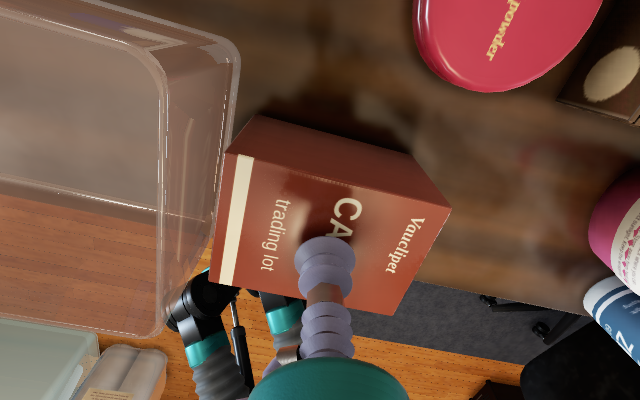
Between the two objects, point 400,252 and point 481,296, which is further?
point 481,296

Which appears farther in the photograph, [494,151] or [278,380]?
[494,151]

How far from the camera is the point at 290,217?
0.400 feet

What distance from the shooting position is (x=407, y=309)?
1259 millimetres

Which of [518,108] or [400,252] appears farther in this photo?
[518,108]

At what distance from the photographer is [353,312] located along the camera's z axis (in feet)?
4.156

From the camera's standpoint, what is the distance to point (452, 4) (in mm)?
119

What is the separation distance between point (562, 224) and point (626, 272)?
0.039 metres

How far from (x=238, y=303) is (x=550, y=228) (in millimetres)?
1225

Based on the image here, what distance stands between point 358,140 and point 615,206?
0.156 metres

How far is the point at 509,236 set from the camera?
0.201 meters

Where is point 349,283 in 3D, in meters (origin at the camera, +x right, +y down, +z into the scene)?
(0.011, 0.030, 0.109)

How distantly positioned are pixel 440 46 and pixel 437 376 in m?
1.749

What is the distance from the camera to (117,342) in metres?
1.361

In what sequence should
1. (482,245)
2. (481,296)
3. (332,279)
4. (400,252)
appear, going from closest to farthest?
(332,279) < (400,252) < (482,245) < (481,296)

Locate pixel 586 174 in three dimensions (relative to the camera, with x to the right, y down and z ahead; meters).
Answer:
(0.159, -0.015, 0.179)

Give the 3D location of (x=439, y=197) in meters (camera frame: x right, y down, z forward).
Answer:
(0.050, -0.001, 0.126)

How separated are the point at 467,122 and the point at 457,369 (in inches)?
66.10

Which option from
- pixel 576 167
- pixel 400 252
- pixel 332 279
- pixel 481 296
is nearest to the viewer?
pixel 332 279

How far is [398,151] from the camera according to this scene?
17.1 cm

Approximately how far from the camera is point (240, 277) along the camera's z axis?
0.451 ft

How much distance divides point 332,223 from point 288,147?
38 mm

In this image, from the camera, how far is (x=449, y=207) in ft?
0.395
